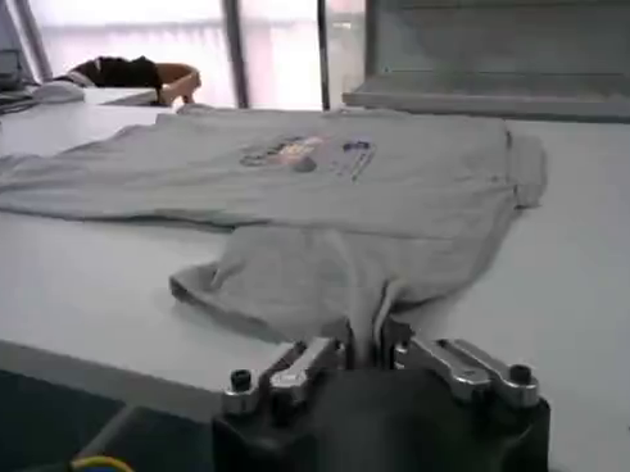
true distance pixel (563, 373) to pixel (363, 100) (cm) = 113.7
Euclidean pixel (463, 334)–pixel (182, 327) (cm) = 15.5
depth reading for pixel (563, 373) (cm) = 18.9
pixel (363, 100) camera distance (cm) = 123.0
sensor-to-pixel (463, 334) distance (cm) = 22.0
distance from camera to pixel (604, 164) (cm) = 43.6
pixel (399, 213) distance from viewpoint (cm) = 34.4
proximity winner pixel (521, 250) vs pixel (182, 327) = pixel (182, 327)
